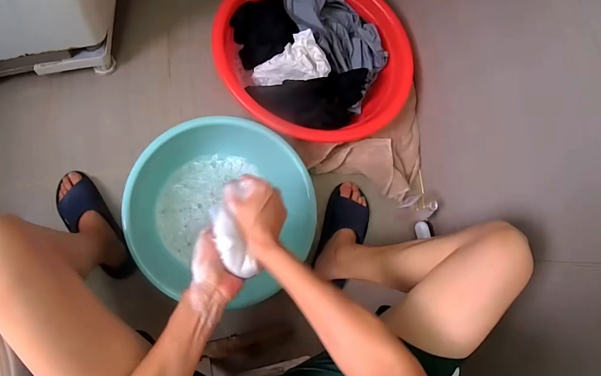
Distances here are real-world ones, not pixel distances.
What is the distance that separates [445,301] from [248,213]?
27.7 cm

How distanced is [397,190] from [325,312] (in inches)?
20.78

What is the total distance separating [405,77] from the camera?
809 millimetres

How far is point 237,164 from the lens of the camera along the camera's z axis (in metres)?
0.813

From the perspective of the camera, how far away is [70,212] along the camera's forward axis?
0.671 metres

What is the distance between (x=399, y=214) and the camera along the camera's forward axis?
2.904ft

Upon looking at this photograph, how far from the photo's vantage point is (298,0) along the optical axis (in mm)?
771

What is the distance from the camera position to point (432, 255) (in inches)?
19.98

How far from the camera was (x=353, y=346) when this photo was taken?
37.3 centimetres

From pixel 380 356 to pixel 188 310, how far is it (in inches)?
9.21

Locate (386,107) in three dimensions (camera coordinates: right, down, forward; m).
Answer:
(0.197, -0.186, 0.818)

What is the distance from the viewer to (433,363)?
45.2cm

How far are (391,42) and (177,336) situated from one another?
2.550ft

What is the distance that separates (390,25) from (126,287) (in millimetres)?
887

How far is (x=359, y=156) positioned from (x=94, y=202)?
1.974ft

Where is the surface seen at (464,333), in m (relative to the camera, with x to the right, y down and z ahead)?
(0.209, 0.177, 0.405)

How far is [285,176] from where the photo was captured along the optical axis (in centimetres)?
75.8

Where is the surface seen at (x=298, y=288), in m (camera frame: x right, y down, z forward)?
(-0.001, 0.119, 0.428)
